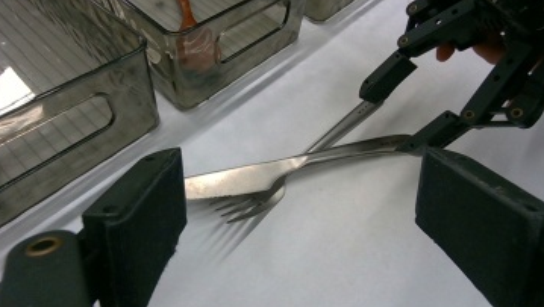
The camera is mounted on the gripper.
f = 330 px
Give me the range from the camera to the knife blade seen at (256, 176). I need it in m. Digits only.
0.225
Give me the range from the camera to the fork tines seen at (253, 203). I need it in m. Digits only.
0.227
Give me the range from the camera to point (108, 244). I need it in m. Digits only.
0.065
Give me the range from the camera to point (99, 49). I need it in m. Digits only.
0.254
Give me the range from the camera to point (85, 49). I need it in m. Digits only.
0.279
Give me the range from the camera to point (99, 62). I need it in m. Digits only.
0.275
